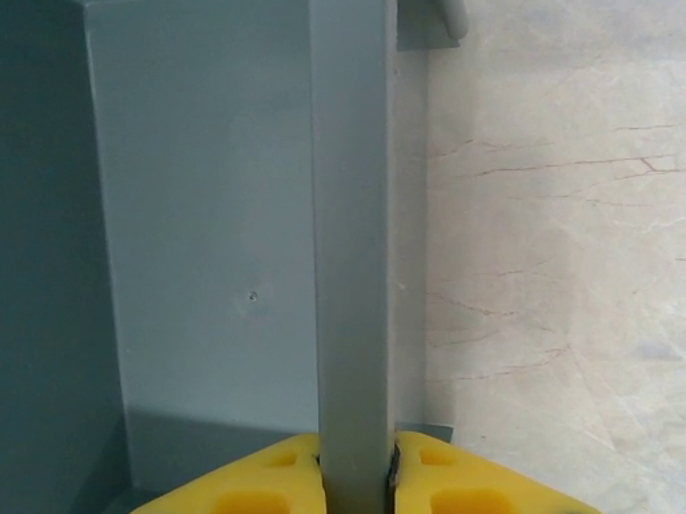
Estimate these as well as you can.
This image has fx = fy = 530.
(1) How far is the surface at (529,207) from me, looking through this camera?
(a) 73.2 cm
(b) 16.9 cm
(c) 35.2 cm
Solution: b
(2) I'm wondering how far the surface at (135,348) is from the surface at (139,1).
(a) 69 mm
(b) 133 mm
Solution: b
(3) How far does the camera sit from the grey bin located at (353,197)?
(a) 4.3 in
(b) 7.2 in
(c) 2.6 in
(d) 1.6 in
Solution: c
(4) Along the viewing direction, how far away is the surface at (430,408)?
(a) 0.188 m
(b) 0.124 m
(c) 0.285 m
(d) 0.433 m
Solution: a
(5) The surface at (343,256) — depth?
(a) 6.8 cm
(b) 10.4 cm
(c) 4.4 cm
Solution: a
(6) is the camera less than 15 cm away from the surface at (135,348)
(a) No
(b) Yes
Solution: a
